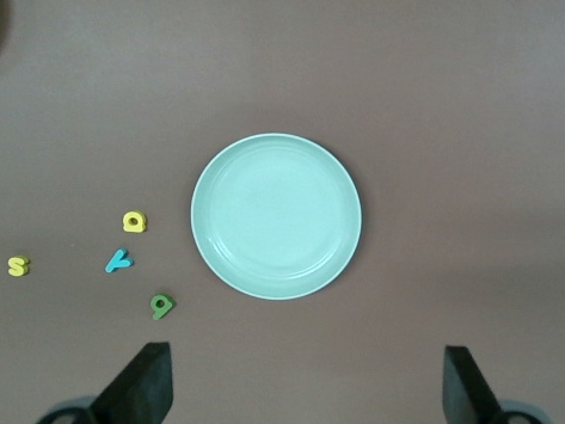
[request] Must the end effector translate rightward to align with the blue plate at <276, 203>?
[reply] no
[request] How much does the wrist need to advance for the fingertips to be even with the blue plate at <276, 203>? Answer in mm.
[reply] 393 millimeters
